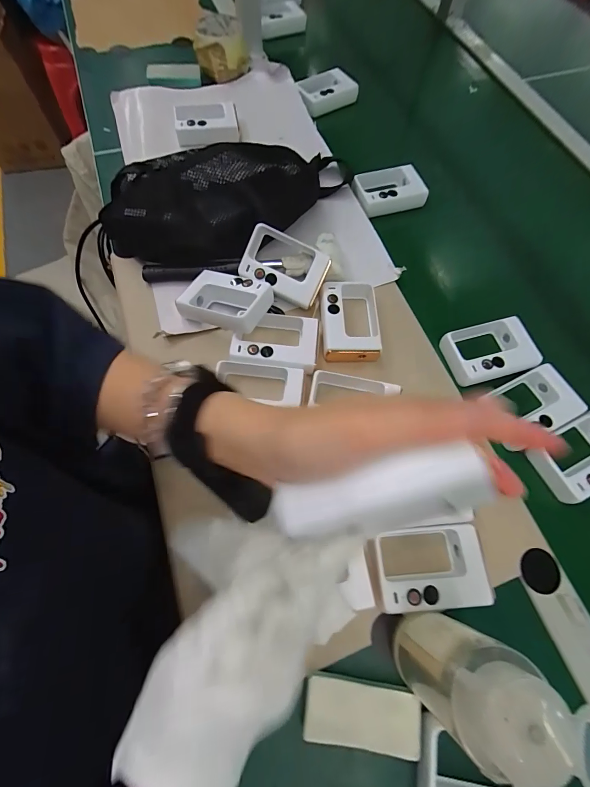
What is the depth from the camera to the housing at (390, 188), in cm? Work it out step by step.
Edges: (357, 198), (425, 183)
Physical span parallel to the image plane ≈ 10.4 cm
Span in pixels = sqrt((425 - 357)^2 + (198 - 183)^2) = 70 px
Focal length ≈ 340 px
Depth = focal length * physical span / span in pixels = 340 * 10.4 / 70 = 50.5 cm
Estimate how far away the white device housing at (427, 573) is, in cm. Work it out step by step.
Edges: (379, 576), (485, 563)
Physical span parallel to the image plane ≈ 9.5 cm
Span in pixels = sqrt((485 - 379)^2 + (576 - 563)^2) = 107 px
Depth = focal length * physical span / span in pixels = 340 * 9.5 / 107 = 30.2 cm
